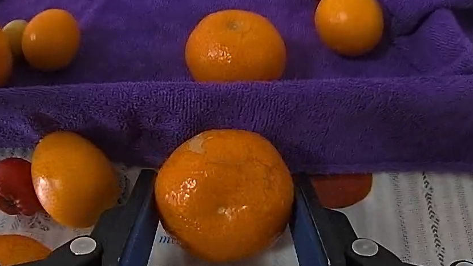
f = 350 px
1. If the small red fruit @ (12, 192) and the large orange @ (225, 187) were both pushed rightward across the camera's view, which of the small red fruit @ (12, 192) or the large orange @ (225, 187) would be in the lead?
the large orange
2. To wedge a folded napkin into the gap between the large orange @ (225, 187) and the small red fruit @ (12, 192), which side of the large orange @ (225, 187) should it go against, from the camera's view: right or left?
left
